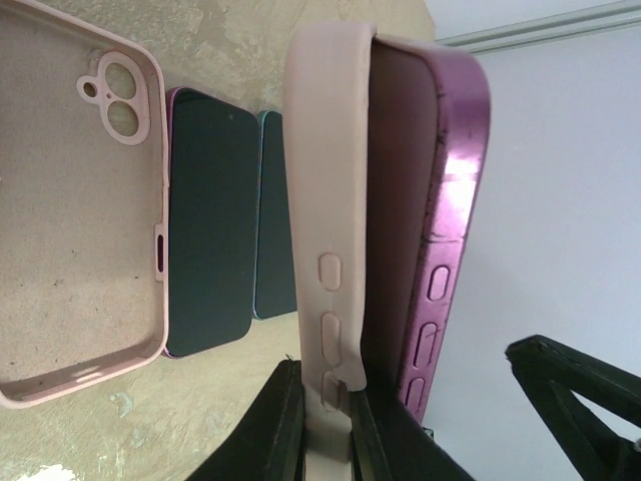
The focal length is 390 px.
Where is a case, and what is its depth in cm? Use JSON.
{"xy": [83, 124], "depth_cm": 16.5}
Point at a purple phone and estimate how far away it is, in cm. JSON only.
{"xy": [428, 90], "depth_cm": 5.3}
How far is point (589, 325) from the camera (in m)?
0.623
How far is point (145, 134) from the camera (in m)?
0.191
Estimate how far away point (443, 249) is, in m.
0.063
